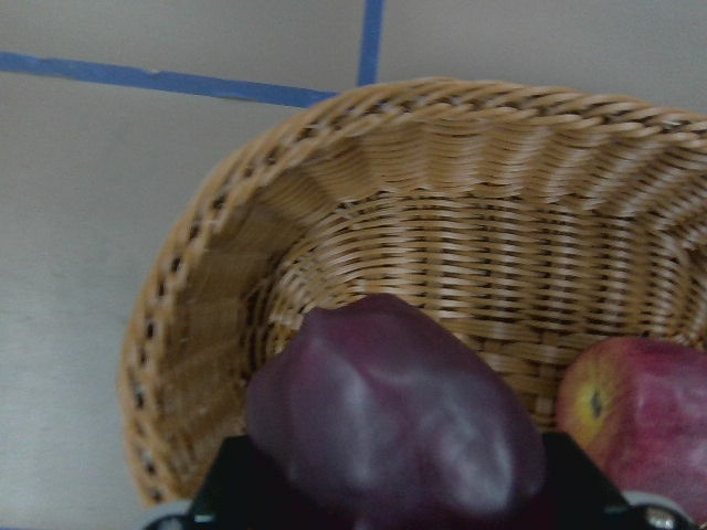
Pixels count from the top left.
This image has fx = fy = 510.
In terms of the image's left and right, which way does the apple at (646, 435) go to reach the basket at (534, 214)?
Left.
If the gripper has to avoid the basket at (534, 214), which way should it move vertically in the image, up or down?
Down.
With respect to the picture, does the basket at (534, 214) head down or up to reach the apple at (646, 435)?
Down.
Would a 2 centimeters advance of the gripper push its fingertips past the spot where they're even with the apple at (646, 435)?
No.
